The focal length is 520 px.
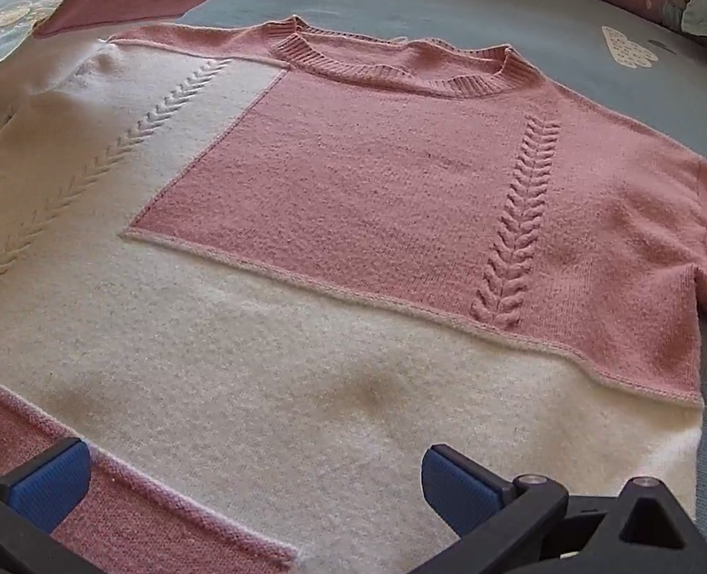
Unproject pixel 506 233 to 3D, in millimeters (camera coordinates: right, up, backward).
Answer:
(74, 26, -242)

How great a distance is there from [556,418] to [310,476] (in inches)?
3.63

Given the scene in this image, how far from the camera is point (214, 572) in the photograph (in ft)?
0.451

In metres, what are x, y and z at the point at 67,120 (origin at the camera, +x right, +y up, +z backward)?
(-0.188, 0.118, -0.302)

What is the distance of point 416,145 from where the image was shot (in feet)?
0.954

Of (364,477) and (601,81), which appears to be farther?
(601,81)

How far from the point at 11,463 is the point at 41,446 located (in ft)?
0.045

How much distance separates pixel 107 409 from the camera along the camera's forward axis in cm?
17.0

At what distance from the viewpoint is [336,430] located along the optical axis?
0.571 ft

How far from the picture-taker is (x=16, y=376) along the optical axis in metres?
0.172

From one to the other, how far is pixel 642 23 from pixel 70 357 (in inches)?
31.54

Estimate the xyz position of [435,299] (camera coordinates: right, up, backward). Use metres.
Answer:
(0.034, -0.005, -0.214)

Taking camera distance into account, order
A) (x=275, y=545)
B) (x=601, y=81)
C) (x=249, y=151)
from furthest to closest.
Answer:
(x=601, y=81) → (x=249, y=151) → (x=275, y=545)

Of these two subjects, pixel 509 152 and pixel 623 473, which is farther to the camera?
pixel 509 152

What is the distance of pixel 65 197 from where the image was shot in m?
0.250

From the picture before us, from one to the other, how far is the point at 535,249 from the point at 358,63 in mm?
221

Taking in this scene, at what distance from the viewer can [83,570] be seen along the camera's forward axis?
0.181ft

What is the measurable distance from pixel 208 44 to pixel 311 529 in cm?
38.8

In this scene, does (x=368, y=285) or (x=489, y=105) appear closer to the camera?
(x=368, y=285)

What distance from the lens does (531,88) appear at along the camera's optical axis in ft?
1.154

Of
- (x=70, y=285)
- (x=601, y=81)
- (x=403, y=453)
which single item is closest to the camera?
(x=403, y=453)

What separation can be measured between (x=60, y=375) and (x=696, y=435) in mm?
255

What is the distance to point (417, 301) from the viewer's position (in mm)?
212
